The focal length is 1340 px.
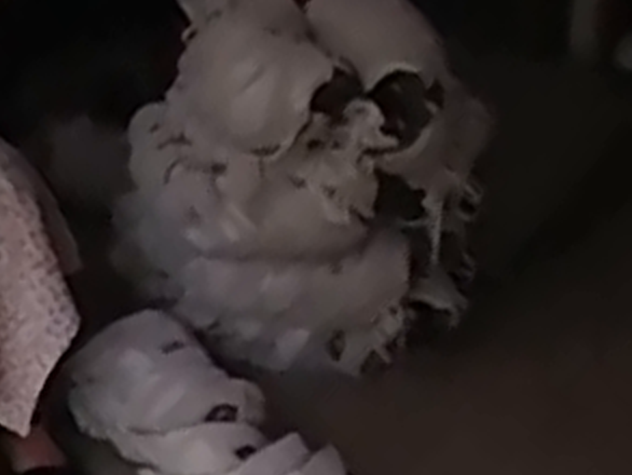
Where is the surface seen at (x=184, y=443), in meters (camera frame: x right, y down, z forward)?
(-0.146, 0.228, 1.475)

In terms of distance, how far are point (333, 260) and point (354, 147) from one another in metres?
0.165

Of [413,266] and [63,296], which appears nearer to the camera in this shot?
[63,296]

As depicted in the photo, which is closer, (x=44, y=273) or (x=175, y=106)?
(x=44, y=273)

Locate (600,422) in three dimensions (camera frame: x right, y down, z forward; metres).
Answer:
(0.379, 0.247, 1.806)

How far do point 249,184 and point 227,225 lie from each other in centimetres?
8.0

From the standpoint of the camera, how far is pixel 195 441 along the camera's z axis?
4.845ft

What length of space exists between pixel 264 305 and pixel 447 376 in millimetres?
270

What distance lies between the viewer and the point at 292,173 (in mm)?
1681

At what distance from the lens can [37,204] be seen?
136.2 centimetres

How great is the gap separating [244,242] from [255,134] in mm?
151

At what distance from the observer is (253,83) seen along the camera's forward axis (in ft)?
5.610

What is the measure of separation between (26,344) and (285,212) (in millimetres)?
469

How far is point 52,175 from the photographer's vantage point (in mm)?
2210

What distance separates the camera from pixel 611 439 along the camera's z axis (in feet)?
5.907

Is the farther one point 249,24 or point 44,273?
point 249,24

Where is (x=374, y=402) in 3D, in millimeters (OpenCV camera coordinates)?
(80, 227, 1844)

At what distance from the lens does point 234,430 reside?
1495 millimetres

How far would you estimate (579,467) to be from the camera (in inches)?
71.53

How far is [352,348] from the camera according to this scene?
5.989 ft

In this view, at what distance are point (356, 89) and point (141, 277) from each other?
0.421 metres
